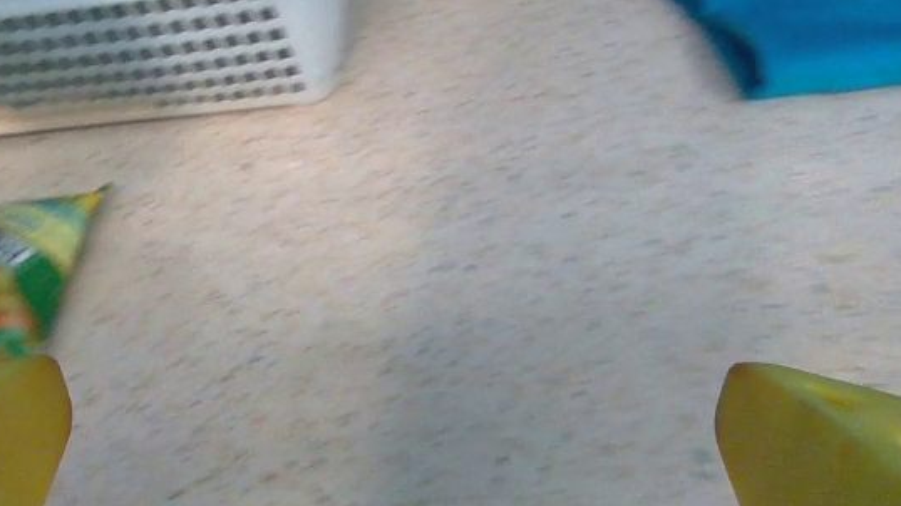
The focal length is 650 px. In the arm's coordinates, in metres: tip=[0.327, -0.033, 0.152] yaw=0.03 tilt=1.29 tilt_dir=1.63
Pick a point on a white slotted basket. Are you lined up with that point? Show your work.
White slotted basket: pixel (97, 61)
Spot straight below the gripper: below the image
Offset right in the image ≈ -0.152 m
Offset up in the image ≈ 0.215 m
Image right, in the arm's axes = (cos(yaw), sin(yaw)) = (cos(0.03), sin(0.03)) = (1.000, 0.030)
Image up, in the arm's axes = (-sin(yaw), cos(yaw)) = (-0.030, 1.000)
Move = offset right × image right + offset up × image up = -0.152 × (1.000, 0.030) + 0.215 × (-0.030, 1.000) = (-0.158, 0.210) m
New position = tip + move = (0.327, -0.033) + (-0.158, 0.210) = (0.169, 0.177) m
Length of the move = √((-0.158)² + 0.210²) = 0.263 m
Lined up (within 0.02 m)? 0.263 ≥ 0.02, so no
